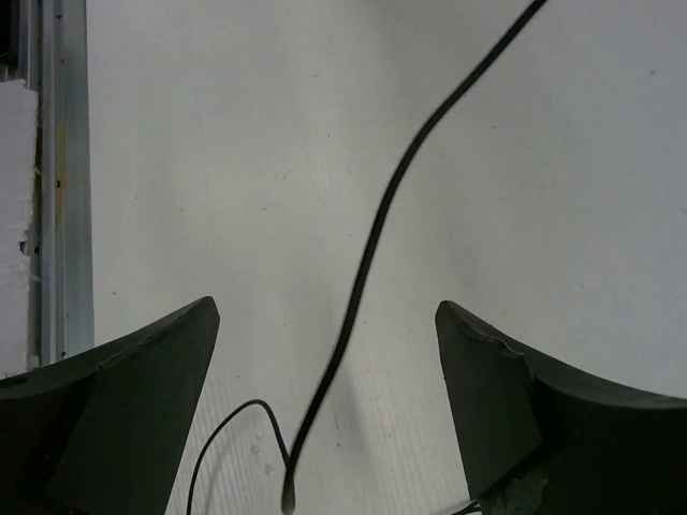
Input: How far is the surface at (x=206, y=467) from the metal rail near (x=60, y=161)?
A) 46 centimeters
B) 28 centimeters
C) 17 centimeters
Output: B) 28 centimeters
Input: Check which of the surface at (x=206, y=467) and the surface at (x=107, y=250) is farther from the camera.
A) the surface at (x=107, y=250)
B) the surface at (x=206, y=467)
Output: A) the surface at (x=107, y=250)
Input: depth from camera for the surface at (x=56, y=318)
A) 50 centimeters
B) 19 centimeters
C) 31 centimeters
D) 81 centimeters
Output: C) 31 centimeters
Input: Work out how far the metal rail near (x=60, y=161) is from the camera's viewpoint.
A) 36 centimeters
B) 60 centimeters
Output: A) 36 centimeters
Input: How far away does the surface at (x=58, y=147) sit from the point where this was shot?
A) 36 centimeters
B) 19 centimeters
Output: A) 36 centimeters
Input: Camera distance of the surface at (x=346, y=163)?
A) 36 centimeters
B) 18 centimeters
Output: A) 36 centimeters
